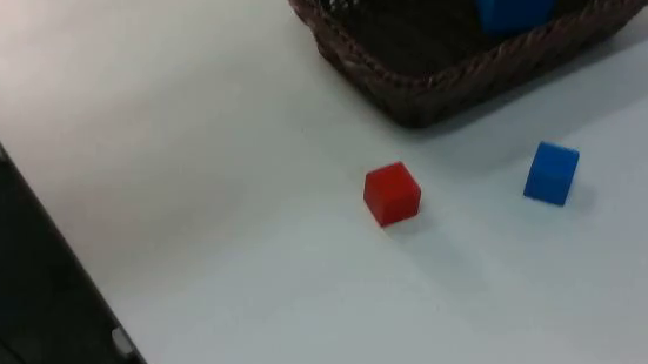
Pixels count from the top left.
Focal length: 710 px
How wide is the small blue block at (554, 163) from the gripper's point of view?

~2.8 cm

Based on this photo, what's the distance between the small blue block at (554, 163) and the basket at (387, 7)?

~23.0 cm

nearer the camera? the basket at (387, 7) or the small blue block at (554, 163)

the small blue block

